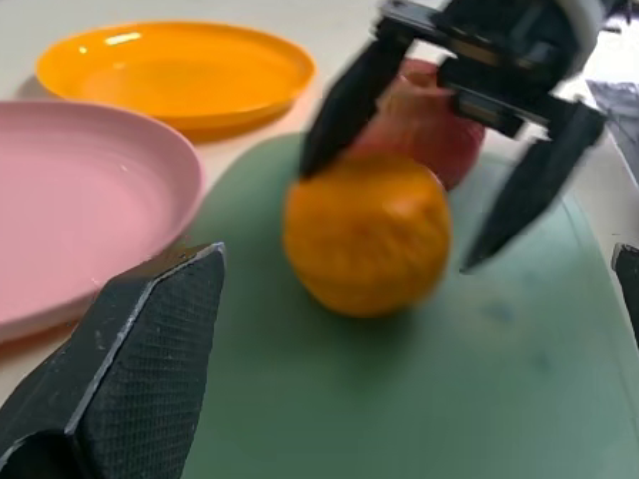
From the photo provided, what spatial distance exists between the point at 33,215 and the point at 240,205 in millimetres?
99

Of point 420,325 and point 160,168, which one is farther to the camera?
point 160,168

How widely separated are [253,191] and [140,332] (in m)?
0.24

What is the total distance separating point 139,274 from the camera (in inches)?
3.15

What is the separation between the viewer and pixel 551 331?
0.776ft

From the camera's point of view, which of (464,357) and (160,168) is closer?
(464,357)

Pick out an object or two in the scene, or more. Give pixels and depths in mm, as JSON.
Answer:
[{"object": "red apple", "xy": [417, 127], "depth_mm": 269}, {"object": "orange", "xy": [368, 235], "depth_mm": 200}]

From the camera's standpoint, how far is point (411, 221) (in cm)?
20.4

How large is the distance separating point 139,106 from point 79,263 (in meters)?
0.17

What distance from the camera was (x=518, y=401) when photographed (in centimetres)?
20.7

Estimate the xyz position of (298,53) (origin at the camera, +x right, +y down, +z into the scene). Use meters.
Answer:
(-0.017, -0.153, 0.458)

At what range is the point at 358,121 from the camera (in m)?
0.23

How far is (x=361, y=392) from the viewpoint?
207 mm

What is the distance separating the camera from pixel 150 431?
73 mm

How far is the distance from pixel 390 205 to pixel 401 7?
8.8 centimetres

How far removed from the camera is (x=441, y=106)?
26.6 cm

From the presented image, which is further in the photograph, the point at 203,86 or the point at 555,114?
the point at 203,86

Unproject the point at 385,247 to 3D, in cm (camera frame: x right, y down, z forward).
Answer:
(2.4, 0.3, 20.1)
